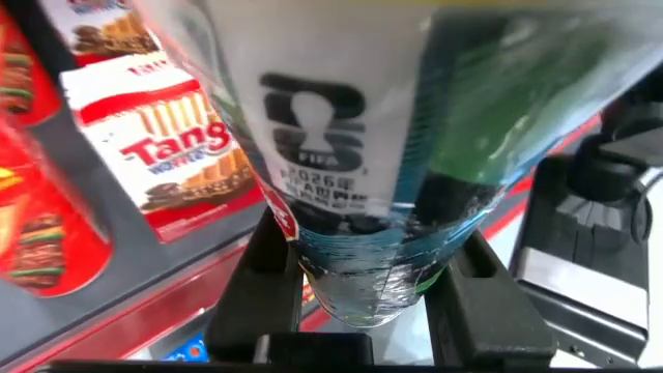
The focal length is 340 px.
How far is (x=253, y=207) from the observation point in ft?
1.026
